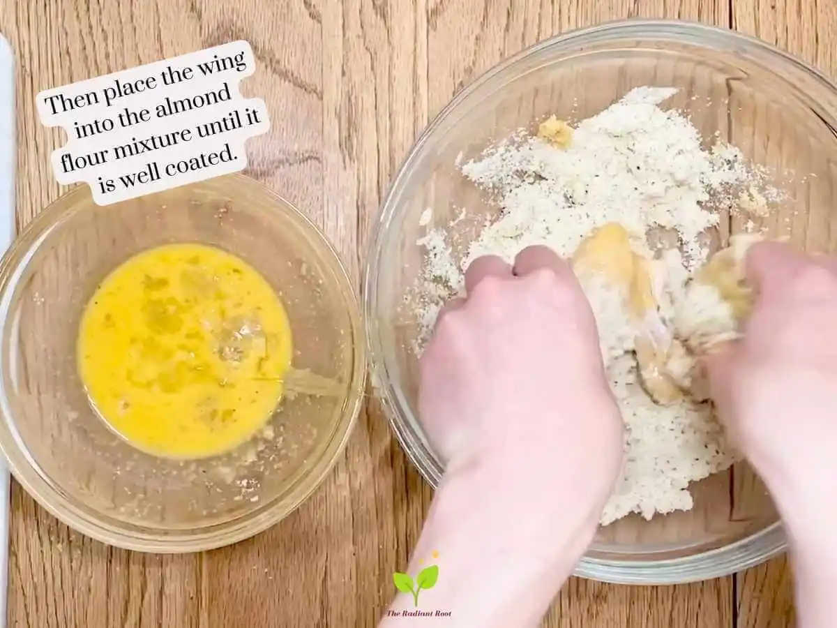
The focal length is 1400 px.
### Report the depth value at the beaten egg near 185,351.
68 cm

### Does the beaten egg near 185,351 fit in 20 cm of space side to side? (yes/no)
Yes

